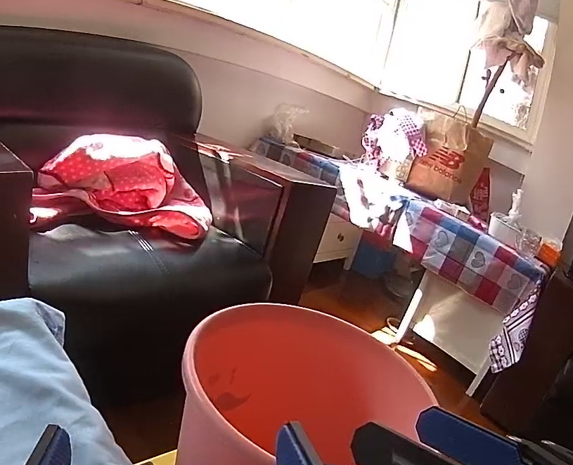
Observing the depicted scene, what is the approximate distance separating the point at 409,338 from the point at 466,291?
0.347 m

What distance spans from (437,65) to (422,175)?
2.790ft

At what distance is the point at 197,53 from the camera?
1.467 meters

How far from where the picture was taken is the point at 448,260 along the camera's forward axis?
143.7cm

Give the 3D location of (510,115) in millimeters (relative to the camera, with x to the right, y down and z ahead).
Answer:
(1154, -630, 1937)

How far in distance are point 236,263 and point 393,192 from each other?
0.852 m

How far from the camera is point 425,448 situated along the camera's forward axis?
5.27 inches

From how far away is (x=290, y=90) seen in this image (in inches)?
76.87

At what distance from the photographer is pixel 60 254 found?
69.8 centimetres

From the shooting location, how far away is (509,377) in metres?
1.264

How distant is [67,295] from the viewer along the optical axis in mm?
641

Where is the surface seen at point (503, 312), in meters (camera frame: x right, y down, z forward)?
(0.748, 0.224, 1.324)

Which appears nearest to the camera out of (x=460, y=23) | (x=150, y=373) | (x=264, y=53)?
(x=150, y=373)

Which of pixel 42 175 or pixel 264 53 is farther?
pixel 264 53

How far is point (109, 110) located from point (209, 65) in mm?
581

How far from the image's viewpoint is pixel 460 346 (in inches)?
58.09

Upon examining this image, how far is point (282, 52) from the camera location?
5.818 ft

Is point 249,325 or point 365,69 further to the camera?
point 365,69

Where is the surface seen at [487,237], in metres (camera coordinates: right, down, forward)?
(0.695, -0.017, 1.382)

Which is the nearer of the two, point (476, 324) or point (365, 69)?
point (476, 324)

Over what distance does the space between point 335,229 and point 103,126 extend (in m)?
1.129

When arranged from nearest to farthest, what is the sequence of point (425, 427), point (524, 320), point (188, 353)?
point (425, 427) → point (188, 353) → point (524, 320)

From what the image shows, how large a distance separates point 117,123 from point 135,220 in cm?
39.2
